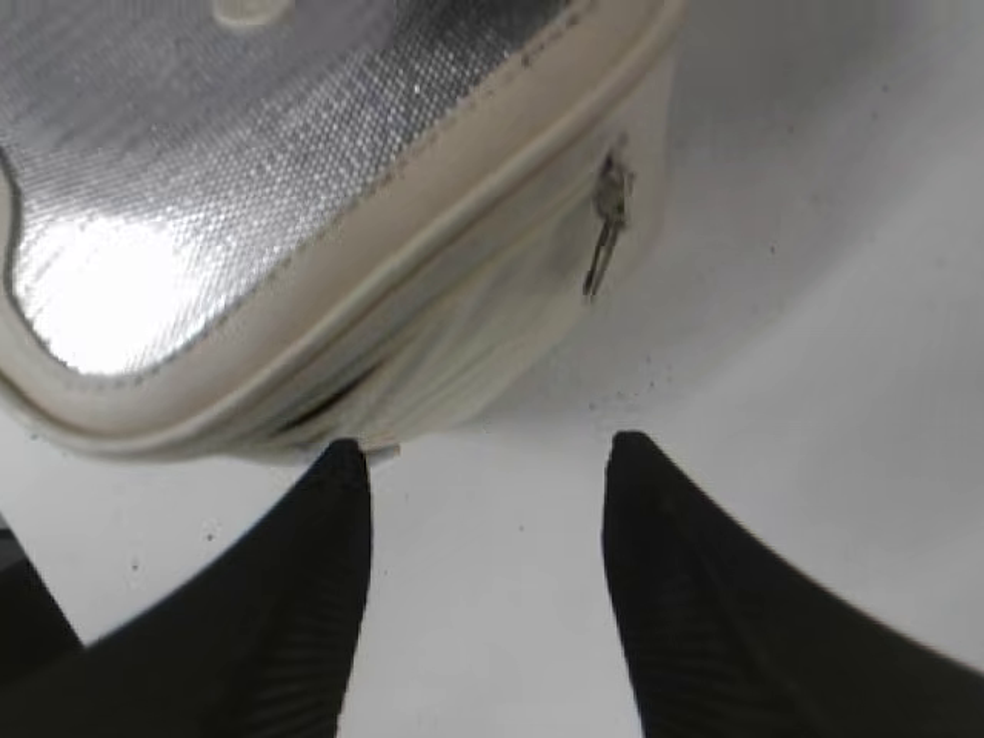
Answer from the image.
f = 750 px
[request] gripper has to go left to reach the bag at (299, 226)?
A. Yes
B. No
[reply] A.
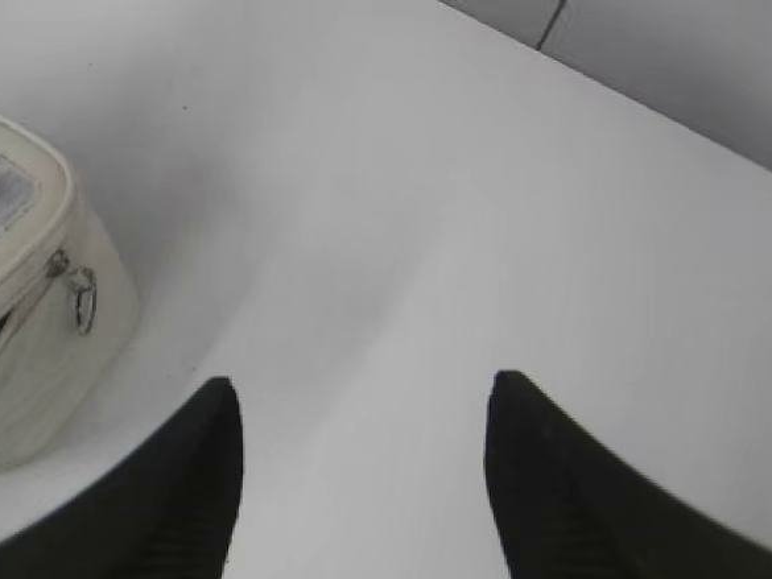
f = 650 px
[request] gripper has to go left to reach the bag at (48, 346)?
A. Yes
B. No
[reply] A.
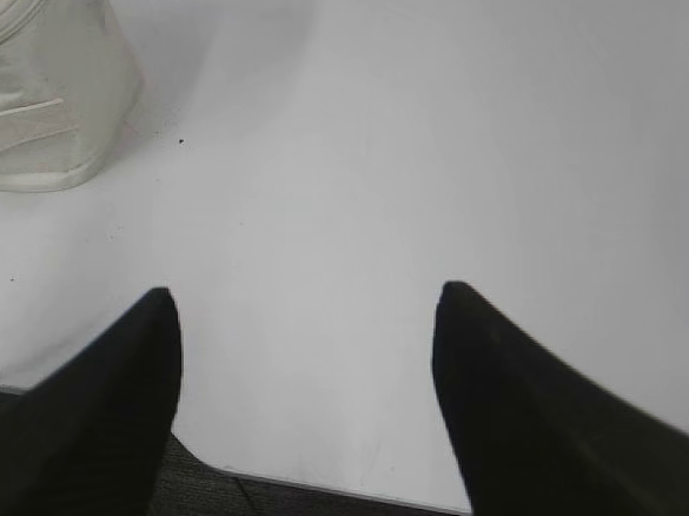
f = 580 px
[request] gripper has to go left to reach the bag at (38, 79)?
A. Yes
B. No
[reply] A.
